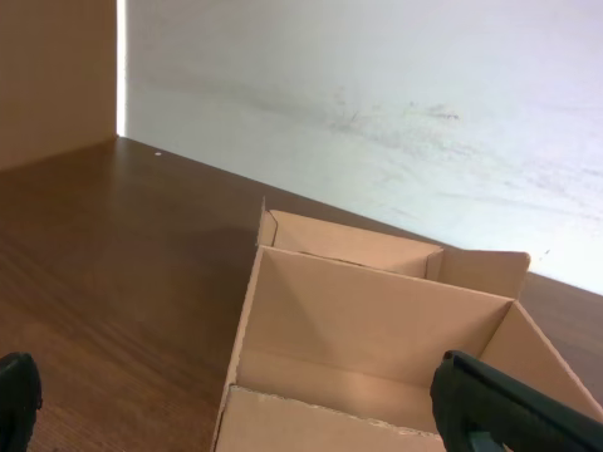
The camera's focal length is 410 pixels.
| finger-to-box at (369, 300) gap | 0.229 metres |
